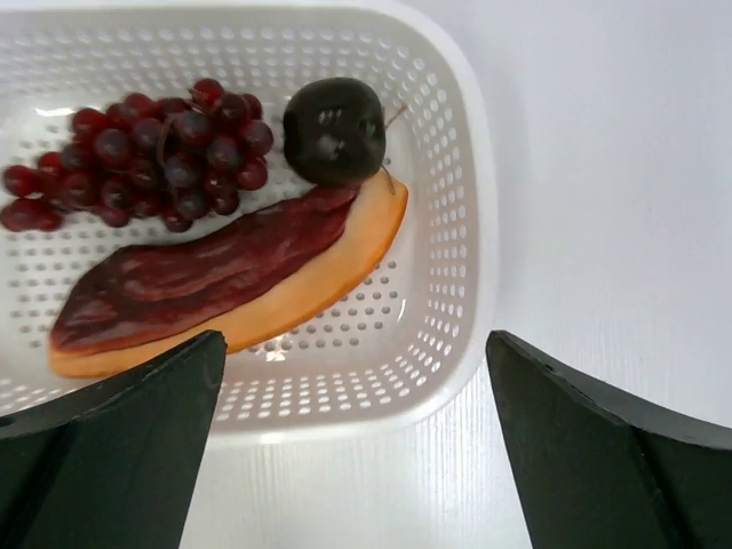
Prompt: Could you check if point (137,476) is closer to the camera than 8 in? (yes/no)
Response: Yes.

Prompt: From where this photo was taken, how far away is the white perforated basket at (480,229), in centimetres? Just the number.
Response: 24.2

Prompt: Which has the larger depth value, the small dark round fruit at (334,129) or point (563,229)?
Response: point (563,229)

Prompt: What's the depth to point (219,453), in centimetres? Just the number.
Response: 31.5

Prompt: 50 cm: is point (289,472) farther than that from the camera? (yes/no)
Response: No.

